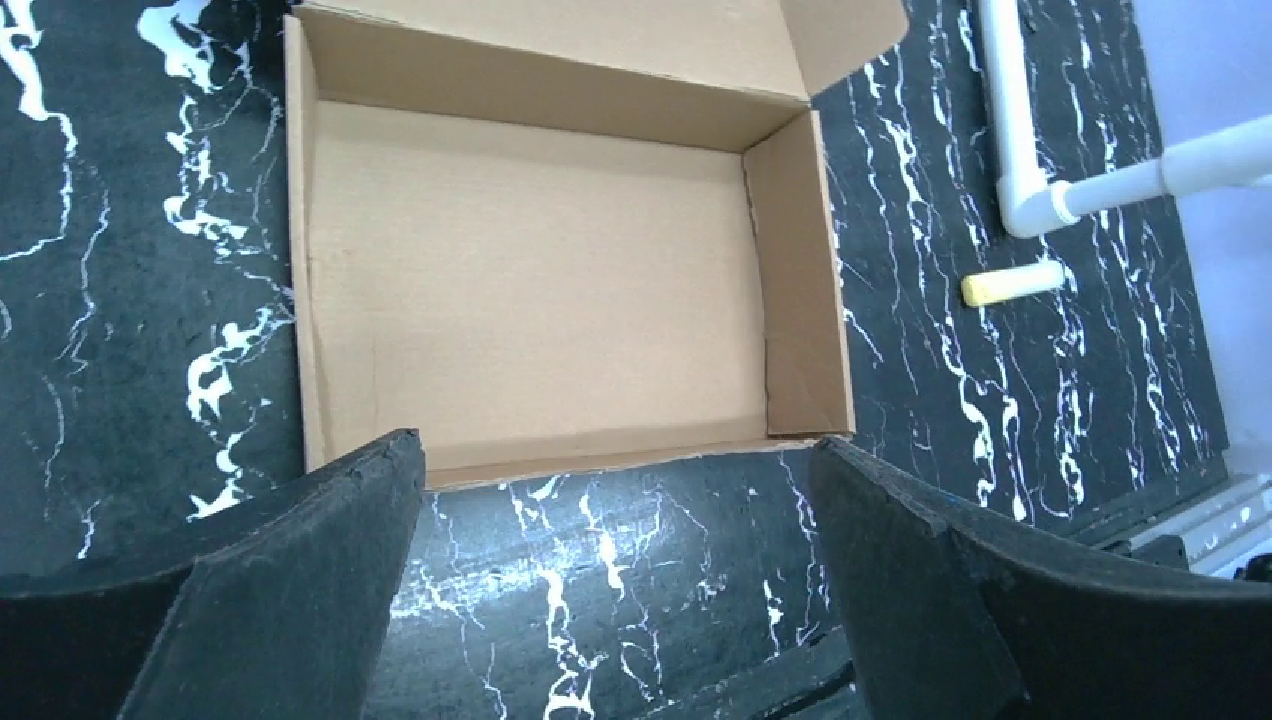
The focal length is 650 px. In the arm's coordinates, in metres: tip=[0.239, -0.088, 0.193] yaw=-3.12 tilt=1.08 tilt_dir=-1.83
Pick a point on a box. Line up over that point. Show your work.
Box: pixel (572, 303)
Spot straight below the gripper: (447, 448)
Gap right in the image ≈ 0.062 m
Gap up in the image ≈ 0.077 m
Image right, in the arm's axes = (cos(yaw), sin(yaw)) = (cos(-3.12), sin(-3.12)) = (-1.000, -0.022)
Image up, in the arm's axes = (-sin(yaw), cos(yaw)) = (0.022, -1.000)
Move = gap right × image right + gap up × image up = 0.062 × (-1.000, -0.022) + 0.077 × (0.022, -1.000) = (-0.060, -0.078) m
New position = tip + move = (0.239, -0.088) + (-0.060, -0.078) = (0.179, -0.166) m
Length of the move = √((-0.060)² + (-0.078)²) = 0.098 m
Already lined up (within 0.02 m)? 0.098 ≥ 0.02, so no
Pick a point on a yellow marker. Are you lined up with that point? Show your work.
Yellow marker: pixel (995, 285)
Spot straight below the gripper: (447, 448)
Gap right in the image ≈ 0.399 m
Gap up in the image ≈ 0.122 m
Image right, in the arm's axes = (cos(yaw), sin(yaw)) = (cos(-3.12), sin(-3.12)) = (-1.000, -0.022)
Image up, in the arm's axes = (-sin(yaw), cos(yaw)) = (0.022, -1.000)
Move = gap right × image right + gap up × image up = 0.399 × (-1.000, -0.022) + 0.122 × (0.022, -1.000) = (-0.396, -0.131) m
New position = tip + move = (0.239, -0.088) + (-0.396, -0.131) = (-0.157, -0.219) m
Length of the move = √((-0.396)² + (-0.131)²) = 0.417 m
Lined up (within 0.02 m)? 0.417 ≥ 0.02, so no
